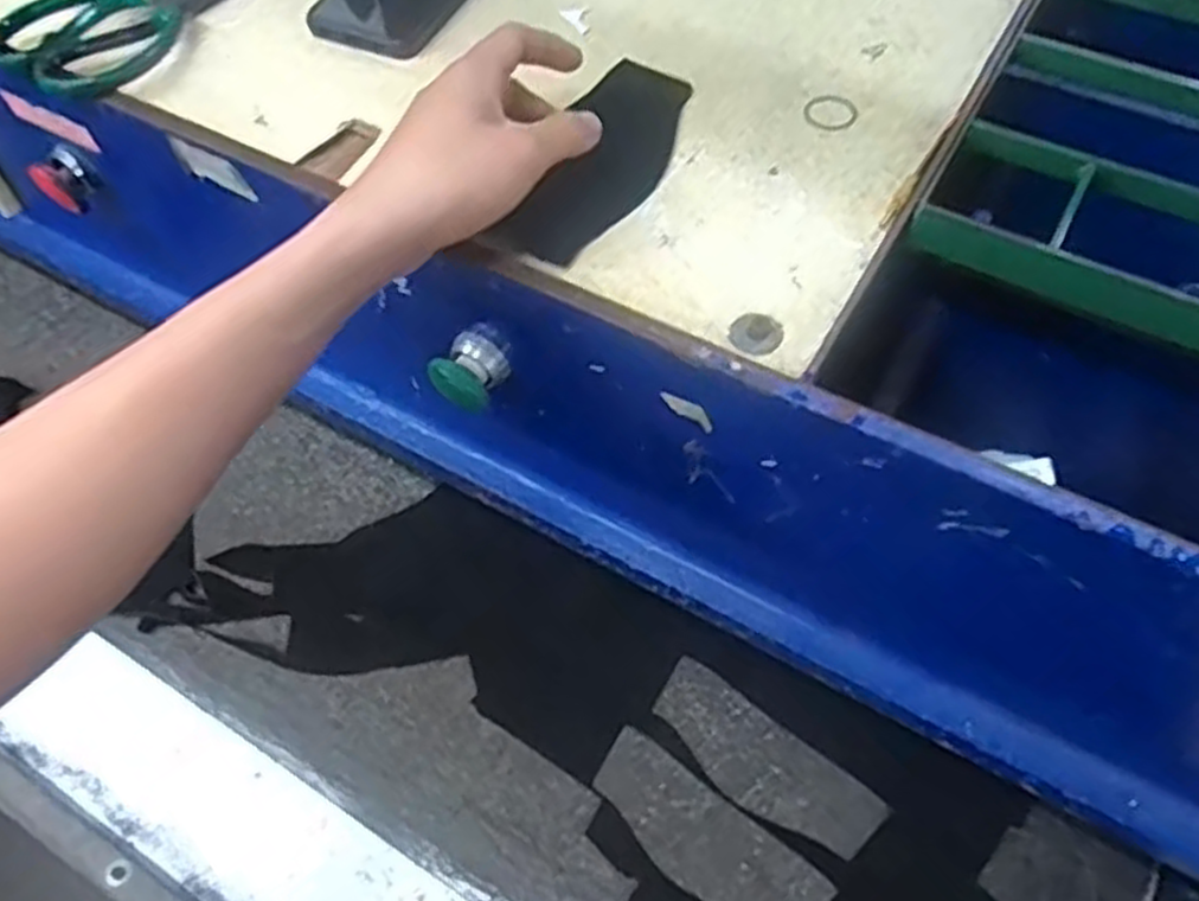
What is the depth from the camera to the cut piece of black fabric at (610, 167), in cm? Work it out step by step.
Opposite edges: (664, 73), (534, 258)
True size across the line of sight ≈ 12.0 cm
Apparent size = √((664 - 534)² + (258 - 73)²) = 226 px
Focal length ≈ 890 px
Distance = focal length · true size / apparent size = 890 · 12.0 / 226 = 47.3 cm
